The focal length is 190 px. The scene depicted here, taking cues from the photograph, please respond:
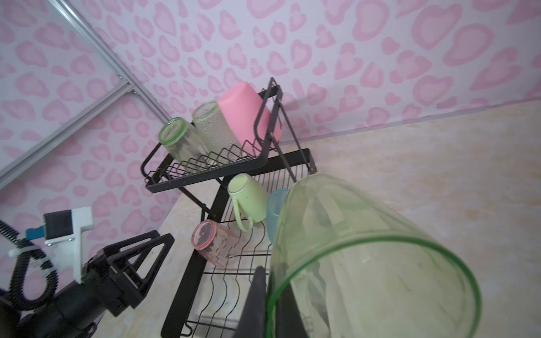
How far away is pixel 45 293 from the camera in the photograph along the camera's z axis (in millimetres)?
225

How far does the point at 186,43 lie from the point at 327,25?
40.9 cm

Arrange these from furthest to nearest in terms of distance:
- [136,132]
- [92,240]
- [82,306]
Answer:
[136,132] > [92,240] > [82,306]

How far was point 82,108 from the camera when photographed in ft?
2.036

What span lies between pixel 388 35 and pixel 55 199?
0.970 metres

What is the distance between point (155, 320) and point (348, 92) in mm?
745

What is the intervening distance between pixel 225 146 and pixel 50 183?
600 millimetres

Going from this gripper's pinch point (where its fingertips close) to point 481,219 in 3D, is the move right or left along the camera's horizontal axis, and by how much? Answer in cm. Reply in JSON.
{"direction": "right", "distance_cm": 34.2}

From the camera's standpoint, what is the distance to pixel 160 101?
2.571 feet

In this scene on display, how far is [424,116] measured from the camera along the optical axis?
49.4 cm

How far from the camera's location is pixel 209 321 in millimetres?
401

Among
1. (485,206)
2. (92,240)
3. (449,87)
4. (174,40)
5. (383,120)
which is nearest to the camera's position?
(485,206)

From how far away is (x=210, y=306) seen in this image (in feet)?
1.363

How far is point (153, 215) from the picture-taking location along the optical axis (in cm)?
78.4

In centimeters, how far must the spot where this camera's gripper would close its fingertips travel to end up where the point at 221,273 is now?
40.7

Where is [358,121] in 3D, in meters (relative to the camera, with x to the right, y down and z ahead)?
(0.268, -0.135, 0.565)

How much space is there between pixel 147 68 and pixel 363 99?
0.731 m

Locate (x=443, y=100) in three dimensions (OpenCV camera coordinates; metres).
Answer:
(0.421, -0.158, 0.455)

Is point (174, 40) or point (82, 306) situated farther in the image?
point (174, 40)

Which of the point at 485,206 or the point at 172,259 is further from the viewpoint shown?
the point at 172,259

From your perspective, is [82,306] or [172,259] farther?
[172,259]

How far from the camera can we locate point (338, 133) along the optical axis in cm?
59.6

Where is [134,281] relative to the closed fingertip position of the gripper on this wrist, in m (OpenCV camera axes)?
(-0.177, 0.087, 0.156)

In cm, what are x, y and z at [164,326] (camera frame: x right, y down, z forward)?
(-20.5, 28.6, 36.9)

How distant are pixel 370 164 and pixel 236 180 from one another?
328mm

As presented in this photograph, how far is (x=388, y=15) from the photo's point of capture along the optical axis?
382 millimetres

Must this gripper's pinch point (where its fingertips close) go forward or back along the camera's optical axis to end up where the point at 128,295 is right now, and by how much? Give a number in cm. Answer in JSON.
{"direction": "forward", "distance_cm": 14.3}
